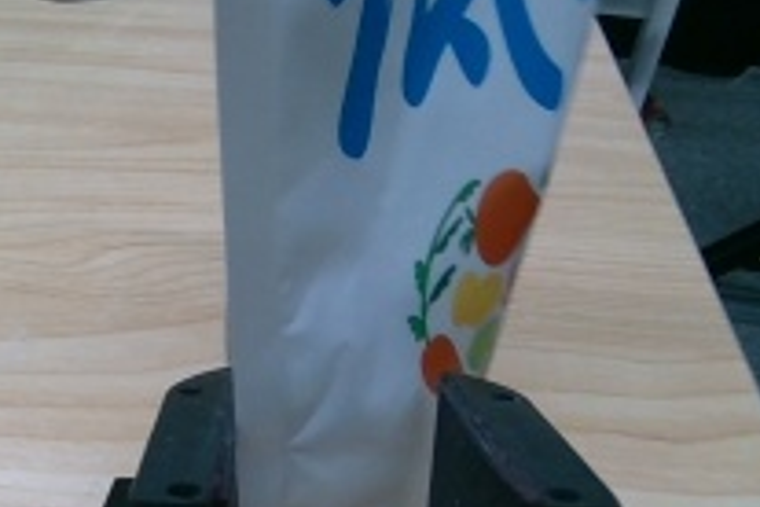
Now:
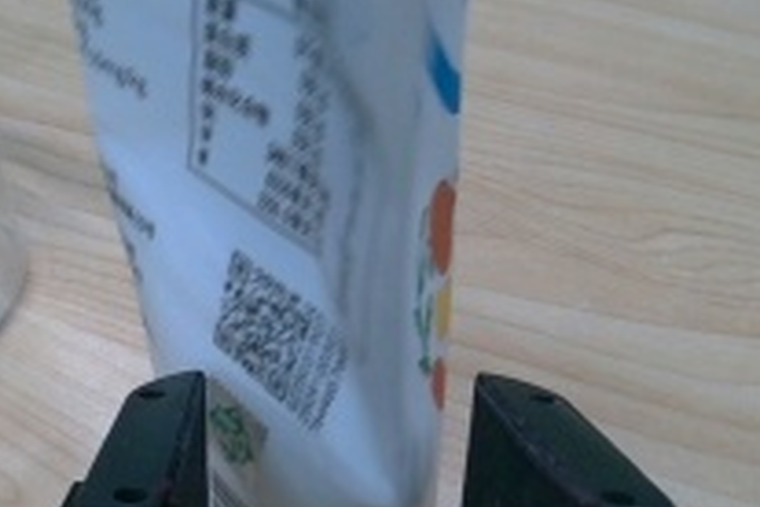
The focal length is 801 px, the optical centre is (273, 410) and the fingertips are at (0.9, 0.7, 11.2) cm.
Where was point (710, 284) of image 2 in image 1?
[144, 287]
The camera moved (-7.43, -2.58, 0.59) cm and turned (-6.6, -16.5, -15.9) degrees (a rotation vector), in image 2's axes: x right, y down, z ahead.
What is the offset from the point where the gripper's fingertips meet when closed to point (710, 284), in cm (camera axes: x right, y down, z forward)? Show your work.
Same point in image 1: (144, 287)
Lens distortion: small
Without the rotation = (144, 287) rotated by (6.6, 16.5, 15.9) degrees = (426, 191)
Parallax in x = 426 - 710 = -284 px
Pixels from centre = 426 - 273 = 153 px
Depth = (focal length * move right - pixels from centre * move ahead) / parallax = (801 * (-7.43) - 153 * 0.59) / (-284) = (-5951.43 - 90.27) / (-284) = -6041.7 / (-284) = 21.3 cm
Right of the camera = (x - centre x) * depth / focal length = (710 - 273) * 21.3 / 801 = 11.6 cm
Down from the camera = (y - centre y) * depth / focal length = (284 - 410) * 21.3 / 801 = -3.4 cm
Offset = (right, down, depth) - fingertips = (11.6, -3.4, 21.3) - (0.9, 0.7, 11.2) = (10.7, -4.1, 10.1) cm
Would the fingertips close on that exact spot? no
